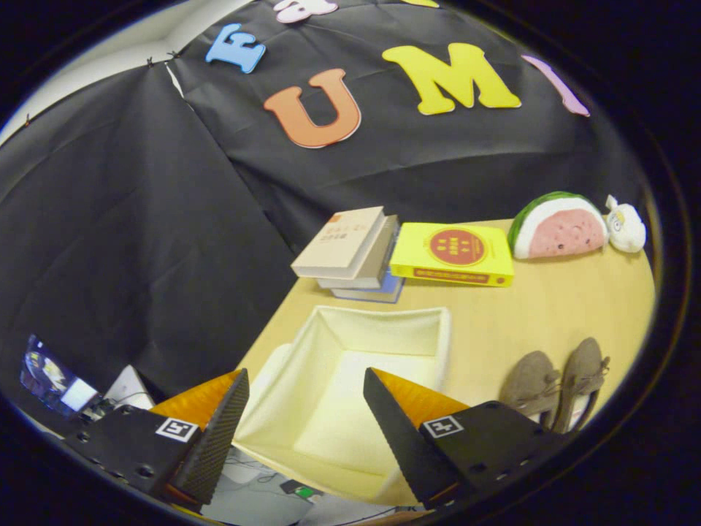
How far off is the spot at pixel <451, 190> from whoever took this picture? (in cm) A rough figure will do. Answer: 71 cm
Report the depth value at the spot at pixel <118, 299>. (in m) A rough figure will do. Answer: 0.51 m
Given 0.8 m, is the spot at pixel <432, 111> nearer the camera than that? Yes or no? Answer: yes
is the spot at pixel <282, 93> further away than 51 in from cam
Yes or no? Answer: no
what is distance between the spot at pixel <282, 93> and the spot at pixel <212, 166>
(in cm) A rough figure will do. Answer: 46 cm
